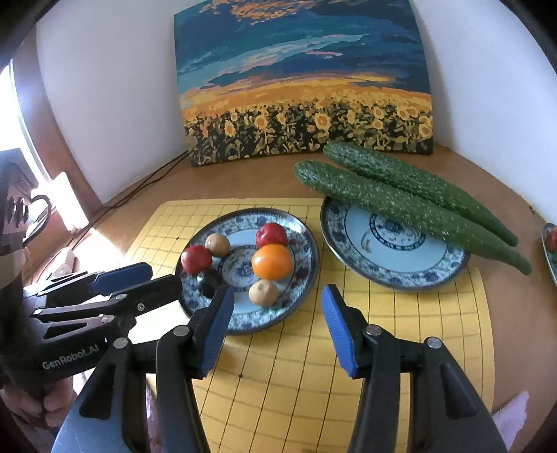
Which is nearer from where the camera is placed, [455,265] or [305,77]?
[455,265]

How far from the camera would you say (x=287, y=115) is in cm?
33.7

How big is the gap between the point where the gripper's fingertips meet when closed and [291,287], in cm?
5.7

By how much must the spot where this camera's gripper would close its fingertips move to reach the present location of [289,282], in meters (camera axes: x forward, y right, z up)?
(0.060, 0.008, -0.008)

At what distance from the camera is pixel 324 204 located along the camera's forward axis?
22.9 cm

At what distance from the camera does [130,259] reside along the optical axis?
0.256 m

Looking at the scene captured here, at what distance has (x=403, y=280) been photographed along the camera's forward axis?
16.0 cm

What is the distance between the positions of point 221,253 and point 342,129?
0.289 metres

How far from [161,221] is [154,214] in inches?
1.43

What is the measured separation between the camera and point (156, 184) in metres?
0.408

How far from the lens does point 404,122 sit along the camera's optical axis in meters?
0.299

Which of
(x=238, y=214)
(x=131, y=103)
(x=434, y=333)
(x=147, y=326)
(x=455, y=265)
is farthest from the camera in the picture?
(x=131, y=103)

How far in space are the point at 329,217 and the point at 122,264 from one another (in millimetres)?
292

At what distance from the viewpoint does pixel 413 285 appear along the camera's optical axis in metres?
0.151

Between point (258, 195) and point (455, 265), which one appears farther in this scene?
point (258, 195)

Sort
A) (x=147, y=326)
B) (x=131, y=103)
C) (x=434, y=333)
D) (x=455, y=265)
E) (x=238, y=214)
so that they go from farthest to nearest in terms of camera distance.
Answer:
(x=131, y=103) → (x=238, y=214) → (x=147, y=326) → (x=455, y=265) → (x=434, y=333)

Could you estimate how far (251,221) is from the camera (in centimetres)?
24.9

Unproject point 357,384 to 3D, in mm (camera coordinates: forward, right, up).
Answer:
(122, 58, -112)

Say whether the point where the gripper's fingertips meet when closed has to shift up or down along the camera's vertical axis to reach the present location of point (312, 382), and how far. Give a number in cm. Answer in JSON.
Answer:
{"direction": "down", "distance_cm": 7.5}

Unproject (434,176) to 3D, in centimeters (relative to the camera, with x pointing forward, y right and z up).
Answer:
(17.8, 16.6, 6.1)

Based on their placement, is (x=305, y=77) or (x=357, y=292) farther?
(x=305, y=77)

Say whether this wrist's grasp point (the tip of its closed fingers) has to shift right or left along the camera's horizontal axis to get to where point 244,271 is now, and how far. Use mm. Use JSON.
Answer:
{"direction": "left", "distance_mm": 35}

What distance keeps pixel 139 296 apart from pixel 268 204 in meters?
0.202

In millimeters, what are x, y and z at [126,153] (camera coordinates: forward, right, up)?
(399, -374, 196)

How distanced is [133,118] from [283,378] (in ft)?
1.833

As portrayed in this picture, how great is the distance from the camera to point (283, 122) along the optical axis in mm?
344

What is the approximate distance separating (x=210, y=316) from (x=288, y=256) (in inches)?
4.11
